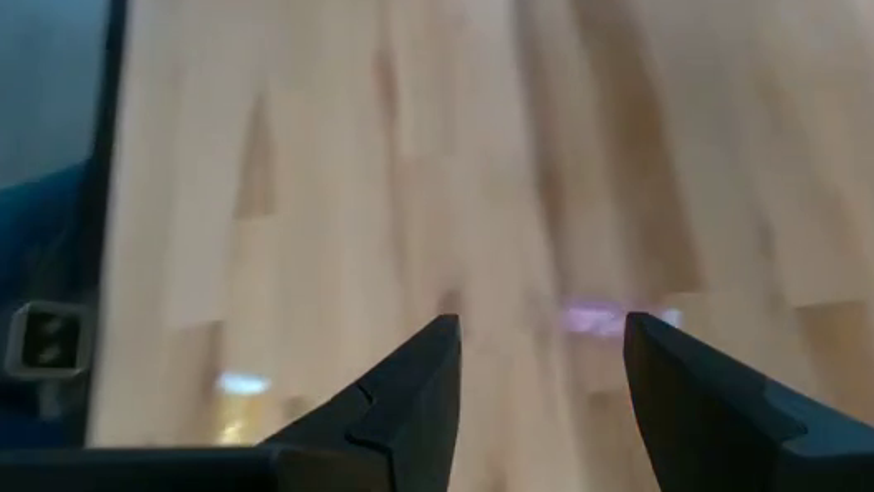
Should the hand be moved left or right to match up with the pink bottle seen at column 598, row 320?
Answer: Right
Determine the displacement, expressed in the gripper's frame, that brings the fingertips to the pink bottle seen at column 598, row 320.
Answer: 46 mm to the right / 98 mm down / 182 mm forward
